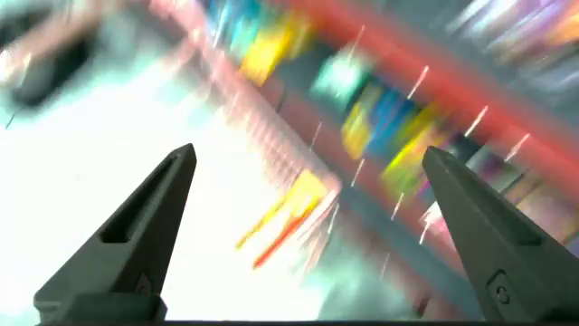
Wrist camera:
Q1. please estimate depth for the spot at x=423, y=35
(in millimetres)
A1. 400mm

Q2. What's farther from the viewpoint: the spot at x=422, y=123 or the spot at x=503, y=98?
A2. the spot at x=422, y=123

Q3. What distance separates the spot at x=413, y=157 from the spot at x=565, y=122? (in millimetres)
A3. 399mm

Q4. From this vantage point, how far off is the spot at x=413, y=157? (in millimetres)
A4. 728mm

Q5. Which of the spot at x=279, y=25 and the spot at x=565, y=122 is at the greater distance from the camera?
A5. the spot at x=279, y=25

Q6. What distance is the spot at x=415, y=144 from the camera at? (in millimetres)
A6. 738mm

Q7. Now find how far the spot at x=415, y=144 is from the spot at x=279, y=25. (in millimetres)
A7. 537mm

